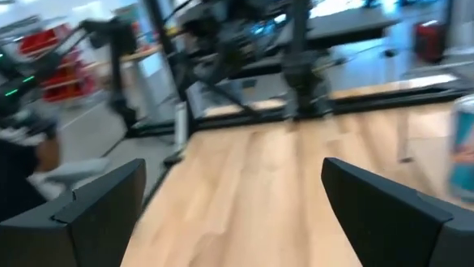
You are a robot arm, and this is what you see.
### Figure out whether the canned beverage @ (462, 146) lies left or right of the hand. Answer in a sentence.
To center on the canned beverage @ (462, 146), the arm must translate right.

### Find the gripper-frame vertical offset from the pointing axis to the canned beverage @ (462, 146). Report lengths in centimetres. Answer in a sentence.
For the arm to point straight at the canned beverage @ (462, 146), its up/down shift in the gripper frame is 8.6 centimetres down.

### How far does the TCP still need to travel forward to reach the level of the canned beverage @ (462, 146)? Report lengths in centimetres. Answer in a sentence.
The forward offset of the canned beverage @ (462, 146) from the gripper's fingertips along the approach axis is 19.9 centimetres.

